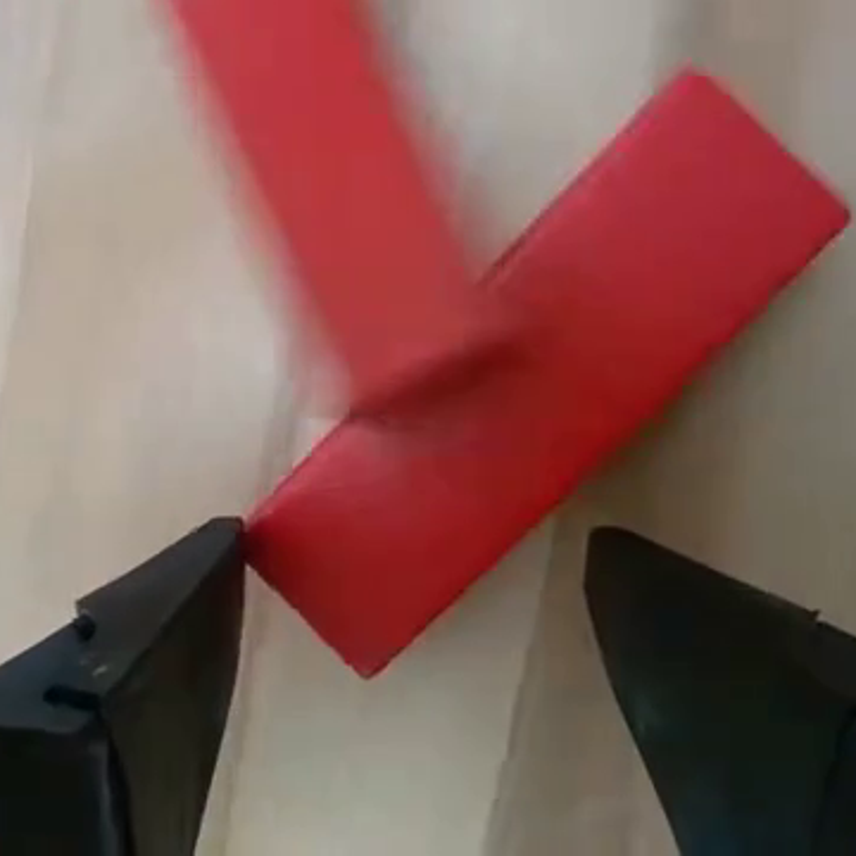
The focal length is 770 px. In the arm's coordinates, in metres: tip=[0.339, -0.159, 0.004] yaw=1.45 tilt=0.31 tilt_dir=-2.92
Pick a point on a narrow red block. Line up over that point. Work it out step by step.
Narrow red block: at (690, 222)
Where the gripper would land: (427, 569)
Error right in the picture ≈ 0.034 m
Error up in the picture ≈ 0.046 m
Picture right, in the arm's axes = (cos(yaw), sin(yaw)) = (cos(1.45), sin(1.45)) = (0.121, 0.993)
Picture up, in the arm's axes = (-sin(yaw), cos(yaw)) = (-0.993, 0.121)
Move = error right * picture right + error up * picture up = 0.034 * (0.121, 0.993) + 0.046 * (-0.993, 0.121) = (-0.042, 0.039) m
New position = tip + move = (0.339, -0.159) + (-0.042, 0.039) = (0.297, -0.120) m
Length of the move = sqrt((-0.042)^2 + 0.039^2) = 0.057 m
Lined up before the move (within 0.02 m)? 0.057 >= 0.02, so no
